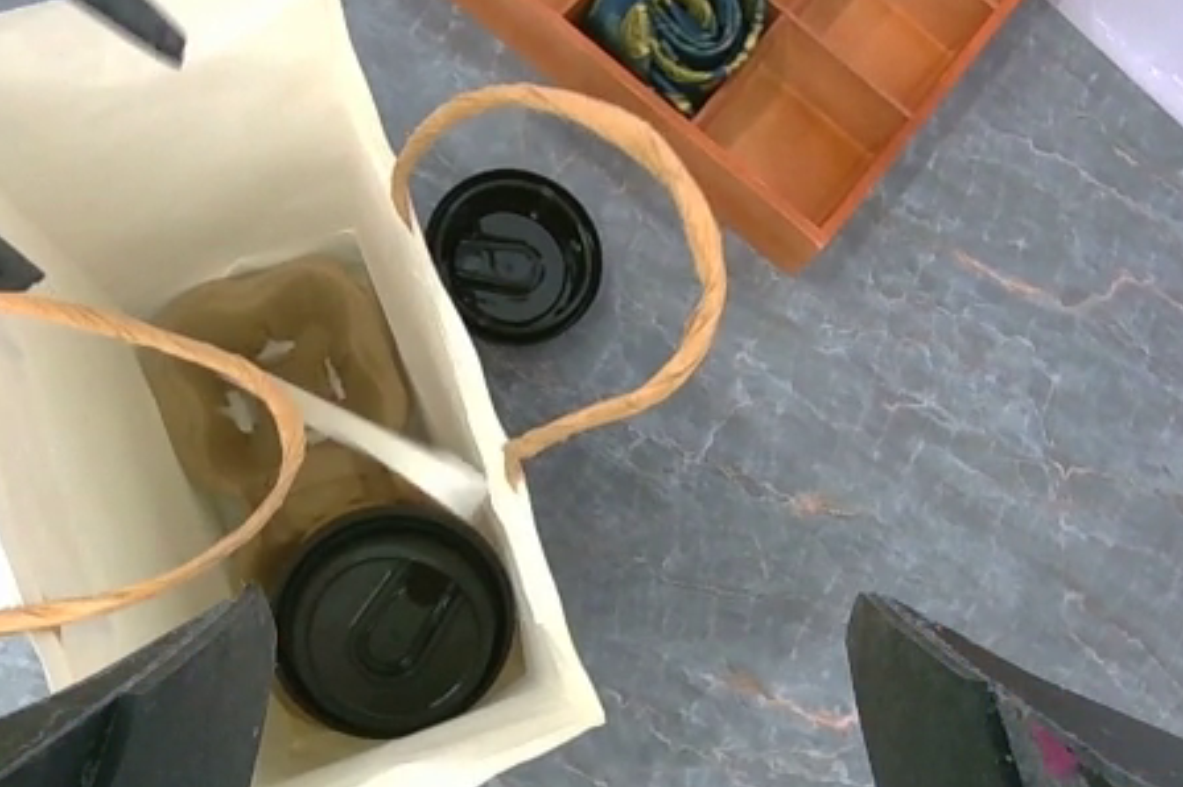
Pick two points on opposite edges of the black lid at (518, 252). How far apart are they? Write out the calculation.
Physical size ≈ 8.8 cm
Endpoints: (479, 175), (559, 333)
Apparent size = √((559 - 479)² + (333 - 175)²) = 177 px
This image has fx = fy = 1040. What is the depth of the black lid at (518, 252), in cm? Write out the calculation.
Depth = focal length × physical size / apparent size = 1040 × 8.8 / 177 = 51.7 cm
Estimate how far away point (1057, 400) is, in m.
0.572
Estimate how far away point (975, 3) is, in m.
0.547
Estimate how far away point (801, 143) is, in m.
0.565
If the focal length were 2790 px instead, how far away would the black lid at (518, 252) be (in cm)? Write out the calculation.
Depth = focal length × physical size / apparent size = 2790 × 8.8 / 177 = 138.7 cm
